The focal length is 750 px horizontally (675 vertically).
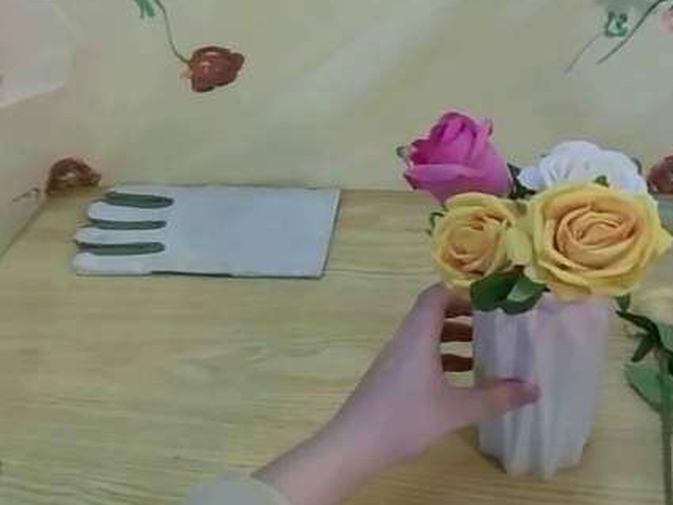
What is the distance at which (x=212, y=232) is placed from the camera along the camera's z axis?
749 mm

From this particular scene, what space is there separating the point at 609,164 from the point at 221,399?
38.2 centimetres

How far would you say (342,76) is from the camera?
66.3cm

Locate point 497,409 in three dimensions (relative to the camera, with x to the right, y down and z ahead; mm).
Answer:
(92, 98, 430)

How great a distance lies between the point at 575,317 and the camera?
39.9cm

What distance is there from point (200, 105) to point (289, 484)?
0.43m

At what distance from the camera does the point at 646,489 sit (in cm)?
50.5

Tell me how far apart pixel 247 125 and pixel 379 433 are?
0.41m

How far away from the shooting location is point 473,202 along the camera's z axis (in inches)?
13.75

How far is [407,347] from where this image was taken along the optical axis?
0.44 metres

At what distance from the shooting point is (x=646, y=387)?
0.55m

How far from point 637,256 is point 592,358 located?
0.15 meters

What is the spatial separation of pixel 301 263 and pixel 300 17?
0.24 metres

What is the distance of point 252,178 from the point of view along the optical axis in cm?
78.2

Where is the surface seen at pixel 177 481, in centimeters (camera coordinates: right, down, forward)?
(-11.0, 17.8, 56.6)

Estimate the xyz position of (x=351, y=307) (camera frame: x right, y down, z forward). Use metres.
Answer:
(0.014, 0.051, 0.661)

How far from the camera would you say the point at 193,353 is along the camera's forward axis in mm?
648

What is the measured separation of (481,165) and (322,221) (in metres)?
0.40
